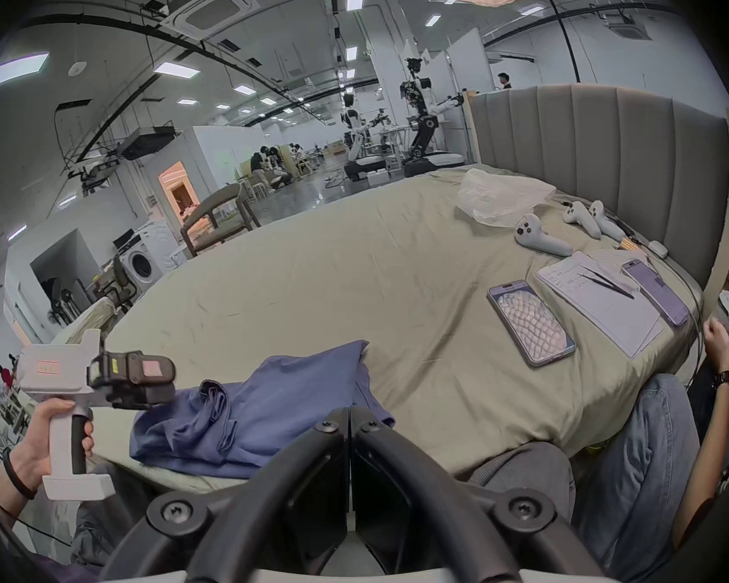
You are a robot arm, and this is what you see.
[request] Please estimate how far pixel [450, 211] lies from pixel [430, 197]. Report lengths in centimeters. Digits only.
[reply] 16.6
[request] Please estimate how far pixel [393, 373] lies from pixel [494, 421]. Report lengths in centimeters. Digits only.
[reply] 13.5
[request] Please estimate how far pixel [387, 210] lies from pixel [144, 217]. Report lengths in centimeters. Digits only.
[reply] 844.8
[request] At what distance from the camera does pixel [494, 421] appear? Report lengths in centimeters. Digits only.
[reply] 20.8
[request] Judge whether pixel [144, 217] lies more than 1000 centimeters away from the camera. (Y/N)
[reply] N
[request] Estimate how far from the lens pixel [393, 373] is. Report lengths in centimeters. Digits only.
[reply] 29.5
